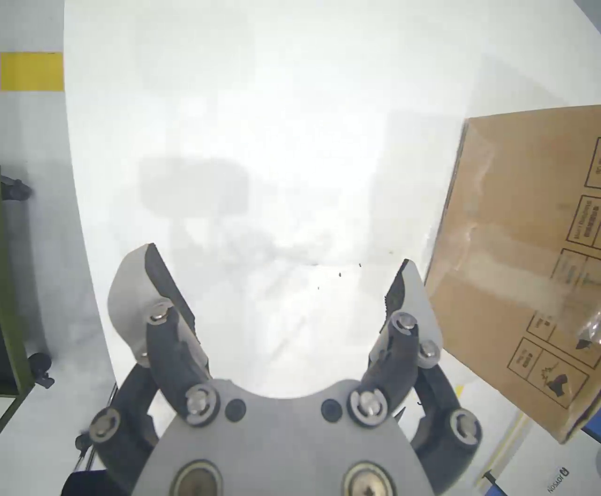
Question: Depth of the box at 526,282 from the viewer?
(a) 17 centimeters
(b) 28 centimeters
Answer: a

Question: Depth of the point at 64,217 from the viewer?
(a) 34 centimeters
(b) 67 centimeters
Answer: b

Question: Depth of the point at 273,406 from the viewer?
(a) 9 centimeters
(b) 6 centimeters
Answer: b

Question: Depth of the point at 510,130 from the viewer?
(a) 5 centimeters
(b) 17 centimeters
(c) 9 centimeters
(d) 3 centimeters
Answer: b

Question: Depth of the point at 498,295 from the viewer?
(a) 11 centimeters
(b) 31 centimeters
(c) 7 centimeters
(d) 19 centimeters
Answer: d

